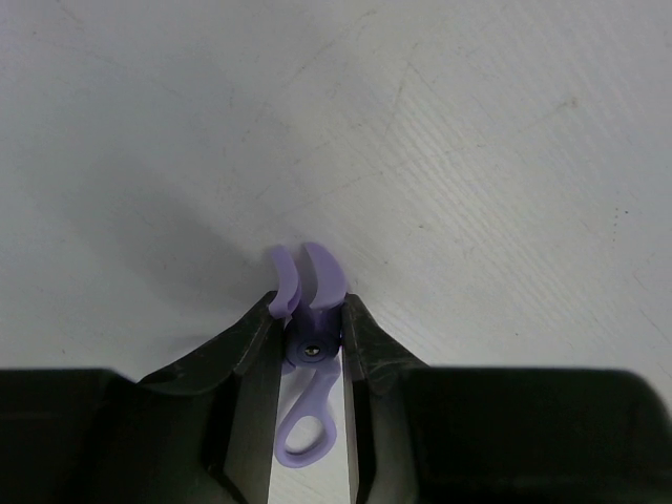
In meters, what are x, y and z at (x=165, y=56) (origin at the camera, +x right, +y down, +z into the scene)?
(-0.047, -0.058, 0.118)

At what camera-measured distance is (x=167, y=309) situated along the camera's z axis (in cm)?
14.6

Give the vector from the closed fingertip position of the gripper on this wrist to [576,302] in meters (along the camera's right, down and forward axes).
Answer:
(0.101, 0.001, 0.008)

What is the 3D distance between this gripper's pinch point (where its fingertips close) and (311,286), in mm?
8

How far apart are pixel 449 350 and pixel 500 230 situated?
5.1cm

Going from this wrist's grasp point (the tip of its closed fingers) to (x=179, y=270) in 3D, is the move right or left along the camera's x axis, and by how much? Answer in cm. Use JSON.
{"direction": "left", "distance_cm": 4.5}

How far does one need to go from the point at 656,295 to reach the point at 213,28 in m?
0.184

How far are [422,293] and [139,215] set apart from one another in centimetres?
10.1

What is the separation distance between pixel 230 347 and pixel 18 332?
0.104 meters

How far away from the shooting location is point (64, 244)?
0.135 m

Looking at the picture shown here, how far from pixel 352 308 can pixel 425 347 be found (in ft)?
0.165

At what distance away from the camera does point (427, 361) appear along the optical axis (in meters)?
0.162

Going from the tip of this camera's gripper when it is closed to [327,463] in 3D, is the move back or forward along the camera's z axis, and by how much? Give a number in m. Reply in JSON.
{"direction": "forward", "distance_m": 0.030}

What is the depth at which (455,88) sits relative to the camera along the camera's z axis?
126 mm

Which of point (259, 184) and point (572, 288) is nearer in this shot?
point (259, 184)

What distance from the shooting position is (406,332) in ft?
0.515

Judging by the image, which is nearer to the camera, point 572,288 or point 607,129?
point 607,129

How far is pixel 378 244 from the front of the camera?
143mm

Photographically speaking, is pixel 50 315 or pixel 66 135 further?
pixel 50 315

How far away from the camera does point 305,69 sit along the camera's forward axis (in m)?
0.122

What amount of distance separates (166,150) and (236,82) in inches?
1.19

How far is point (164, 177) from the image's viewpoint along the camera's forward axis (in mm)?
130

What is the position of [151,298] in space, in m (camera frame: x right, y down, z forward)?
(-0.062, 0.015, 0.144)

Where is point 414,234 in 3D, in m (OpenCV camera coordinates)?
(0.030, -0.007, 0.143)

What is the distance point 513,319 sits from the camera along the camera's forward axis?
0.520ft
